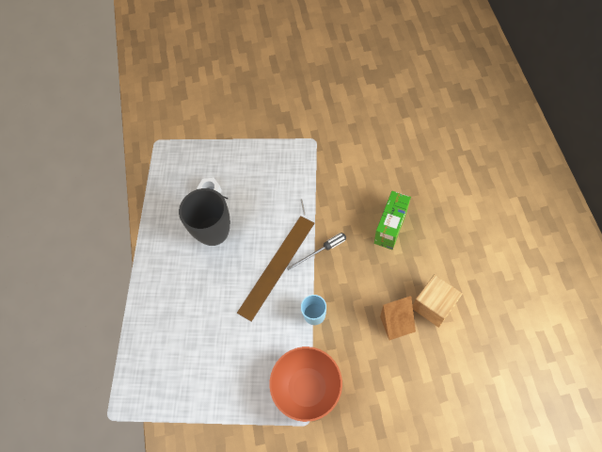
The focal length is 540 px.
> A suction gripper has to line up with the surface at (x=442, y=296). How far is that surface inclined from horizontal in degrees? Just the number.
0
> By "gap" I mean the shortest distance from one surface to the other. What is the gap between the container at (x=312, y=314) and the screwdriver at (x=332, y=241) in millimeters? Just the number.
72
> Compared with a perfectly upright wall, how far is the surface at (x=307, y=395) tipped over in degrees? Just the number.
90
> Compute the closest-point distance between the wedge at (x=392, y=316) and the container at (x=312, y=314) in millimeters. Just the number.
92
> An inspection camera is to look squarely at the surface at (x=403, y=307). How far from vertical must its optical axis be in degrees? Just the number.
58
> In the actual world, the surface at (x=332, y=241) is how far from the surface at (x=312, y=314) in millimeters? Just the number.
136
